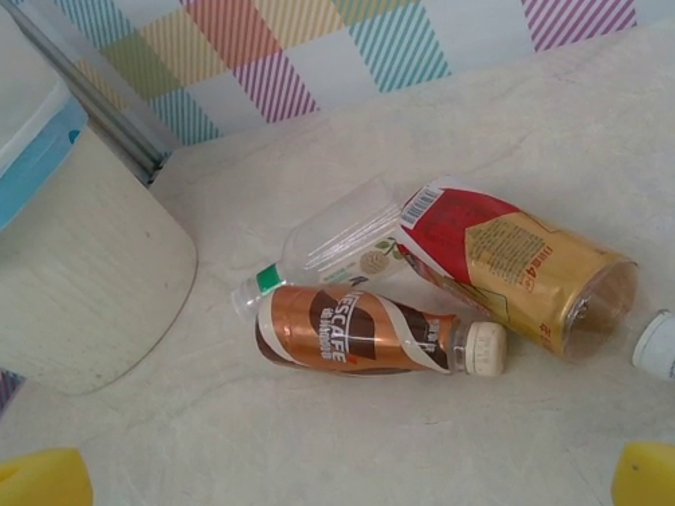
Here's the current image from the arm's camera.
The along-axis distance from the fingertips to the green-capped bottle @ column 321, row 248 works out to 29 cm.
Measured along the approach axis, the fingertips are short of the red-and-gold bottle @ column 521, row 265 by 19 cm.
The sideways correction needed to align the end effector with the green-capped bottle @ column 321, row 248 is 2 cm to the left.
In the left-right direction, the loose white cap @ column 667, row 344 is displaced from the claw by 15 cm to the right.
Along the gripper's pointing direction, the brown-labelled bottle @ column 362, row 330 lies ahead of the fingertips by 21 cm.
The loose white cap @ column 667, row 344 lies ahead of the gripper tips, along the gripper axis, by 14 cm.
To be in line with the brown-labelled bottle @ column 362, row 330, the fingertips should slide 1 cm to the right.
